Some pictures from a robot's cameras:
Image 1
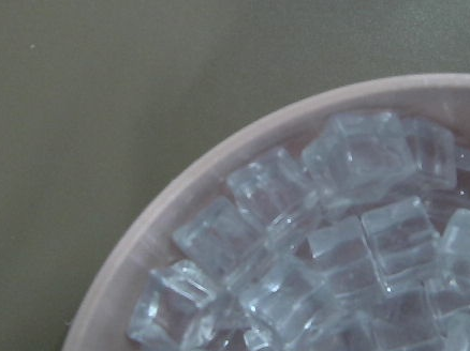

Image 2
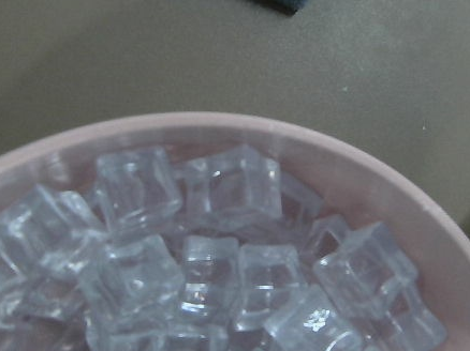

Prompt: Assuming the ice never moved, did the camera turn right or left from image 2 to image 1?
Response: left

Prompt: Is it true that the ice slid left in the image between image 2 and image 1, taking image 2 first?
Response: no

